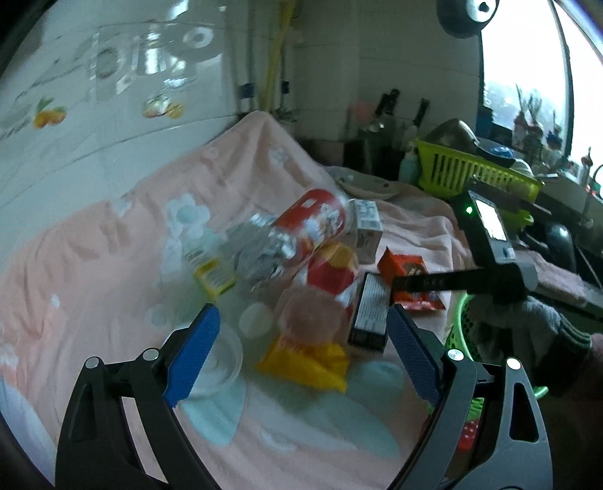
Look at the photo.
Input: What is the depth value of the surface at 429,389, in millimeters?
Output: 63 millimeters from the camera.
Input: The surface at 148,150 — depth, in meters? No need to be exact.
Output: I'd say 0.35 meters.
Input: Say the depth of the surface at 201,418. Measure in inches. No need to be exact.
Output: About 6 inches.
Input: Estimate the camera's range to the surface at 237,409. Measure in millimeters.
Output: I'd estimate 177 millimeters.
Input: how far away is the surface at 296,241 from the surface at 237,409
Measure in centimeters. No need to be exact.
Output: About 19 centimeters.
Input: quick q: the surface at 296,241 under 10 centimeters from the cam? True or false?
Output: False
